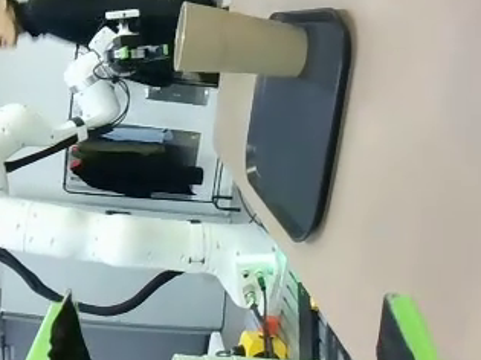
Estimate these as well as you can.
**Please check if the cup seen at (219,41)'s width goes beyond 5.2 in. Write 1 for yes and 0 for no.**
0

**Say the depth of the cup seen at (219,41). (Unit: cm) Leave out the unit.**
64.1

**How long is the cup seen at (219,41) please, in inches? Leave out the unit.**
6.4

